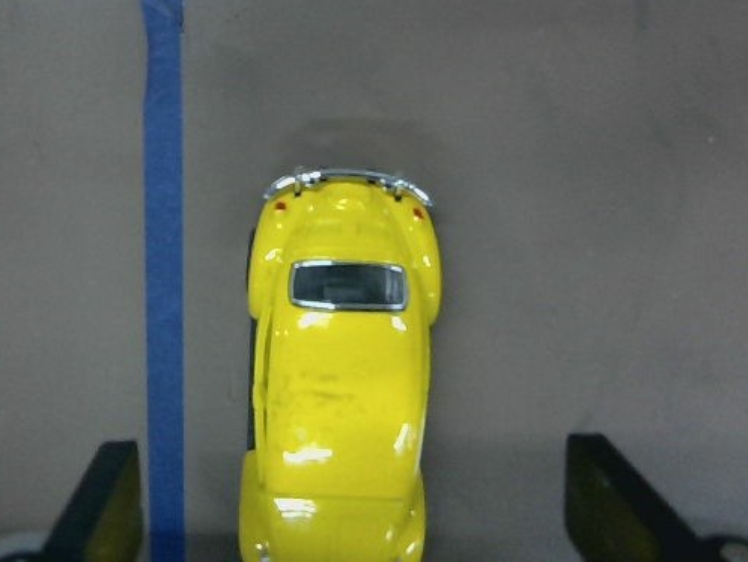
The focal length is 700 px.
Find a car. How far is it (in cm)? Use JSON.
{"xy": [345, 256], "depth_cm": 16.1}
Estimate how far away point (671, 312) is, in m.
0.186
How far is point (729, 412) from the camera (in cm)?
19.0
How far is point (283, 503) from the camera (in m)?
0.165
